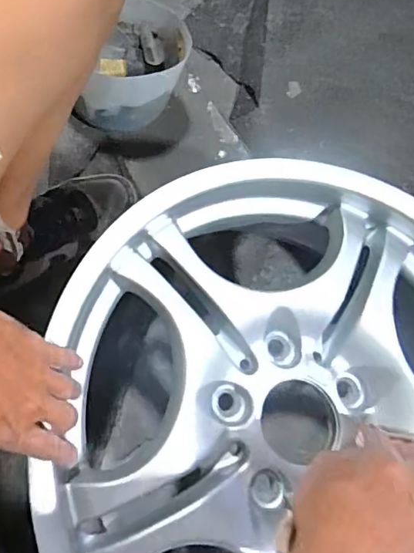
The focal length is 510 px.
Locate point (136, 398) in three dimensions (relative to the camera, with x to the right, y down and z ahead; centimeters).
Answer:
(-9.3, 13.8, 68.9)

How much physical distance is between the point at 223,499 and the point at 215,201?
0.254m

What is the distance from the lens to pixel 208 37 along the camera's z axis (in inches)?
31.39

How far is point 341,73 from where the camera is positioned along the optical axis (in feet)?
2.731

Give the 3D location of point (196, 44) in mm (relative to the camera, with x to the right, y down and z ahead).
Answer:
(-13, -383, 788)

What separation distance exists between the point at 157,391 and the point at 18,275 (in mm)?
224

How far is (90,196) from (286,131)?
1.074 feet

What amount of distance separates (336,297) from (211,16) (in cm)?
53.6

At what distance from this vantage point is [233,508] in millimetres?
500

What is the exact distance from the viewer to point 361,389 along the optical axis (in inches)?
21.66

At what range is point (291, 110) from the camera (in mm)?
805

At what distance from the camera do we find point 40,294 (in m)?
0.636

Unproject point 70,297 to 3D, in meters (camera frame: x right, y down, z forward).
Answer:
(-0.123, 0.015, 0.462)

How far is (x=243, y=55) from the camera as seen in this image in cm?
79.8

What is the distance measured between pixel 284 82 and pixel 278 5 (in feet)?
0.526

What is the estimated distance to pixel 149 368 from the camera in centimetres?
69.4

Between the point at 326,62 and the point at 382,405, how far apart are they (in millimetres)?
547

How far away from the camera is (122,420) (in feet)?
2.234
